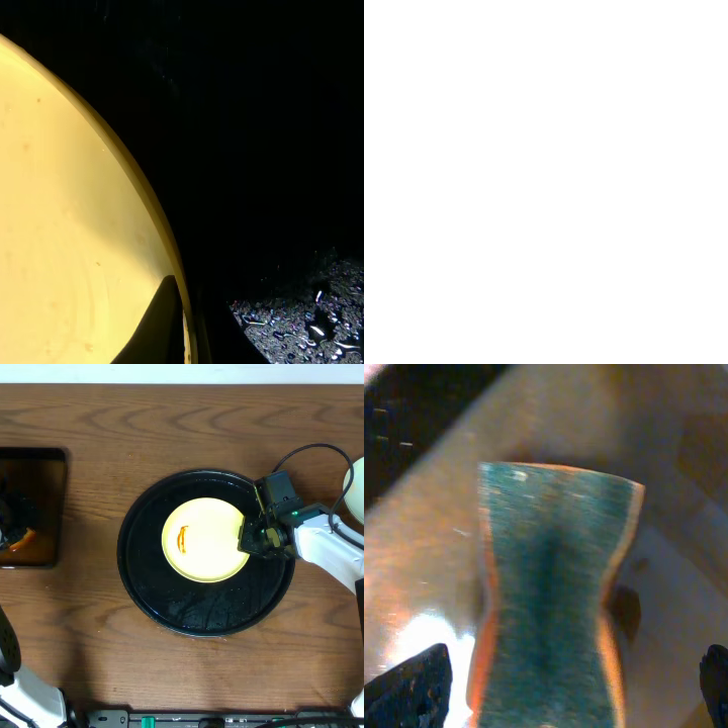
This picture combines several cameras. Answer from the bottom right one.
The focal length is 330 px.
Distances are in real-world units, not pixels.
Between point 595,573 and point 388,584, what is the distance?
0.08 m

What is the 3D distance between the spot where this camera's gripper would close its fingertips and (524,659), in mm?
17

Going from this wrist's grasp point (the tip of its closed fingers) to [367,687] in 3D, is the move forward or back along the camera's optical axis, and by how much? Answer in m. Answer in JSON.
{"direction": "back", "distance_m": 0.023}

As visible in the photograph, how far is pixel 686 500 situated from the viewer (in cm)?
13.1

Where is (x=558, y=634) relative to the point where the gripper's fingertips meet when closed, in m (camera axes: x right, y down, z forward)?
(-0.004, -0.006, 0.007)

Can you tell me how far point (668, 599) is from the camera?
133 mm

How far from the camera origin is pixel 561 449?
0.13m

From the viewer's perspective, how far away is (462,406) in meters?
0.13

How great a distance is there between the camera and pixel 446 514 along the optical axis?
13.1 cm

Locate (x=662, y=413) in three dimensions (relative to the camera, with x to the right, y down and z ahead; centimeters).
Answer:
(4.8, -5.4, 13.0)

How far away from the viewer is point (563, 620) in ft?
0.34

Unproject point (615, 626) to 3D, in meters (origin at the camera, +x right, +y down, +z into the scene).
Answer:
(0.029, 0.033, 0.133)

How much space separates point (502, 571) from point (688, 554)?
78mm

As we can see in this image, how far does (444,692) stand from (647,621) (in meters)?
0.08

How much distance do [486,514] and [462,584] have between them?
42 millimetres

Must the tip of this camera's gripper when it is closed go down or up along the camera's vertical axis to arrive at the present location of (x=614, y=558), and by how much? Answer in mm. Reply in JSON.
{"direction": "up", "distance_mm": 30}

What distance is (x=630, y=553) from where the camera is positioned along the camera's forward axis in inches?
5.20

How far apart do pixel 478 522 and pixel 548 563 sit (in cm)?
4.3

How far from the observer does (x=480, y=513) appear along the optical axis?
5.16 inches

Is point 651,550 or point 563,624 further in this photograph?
point 651,550

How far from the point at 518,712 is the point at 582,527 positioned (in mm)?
61

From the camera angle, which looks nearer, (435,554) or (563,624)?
(563,624)

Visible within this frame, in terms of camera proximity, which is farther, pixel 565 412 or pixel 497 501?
pixel 565 412

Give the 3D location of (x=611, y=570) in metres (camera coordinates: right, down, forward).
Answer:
(0.021, 0.008, 0.102)

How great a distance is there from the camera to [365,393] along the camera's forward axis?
9.1 cm
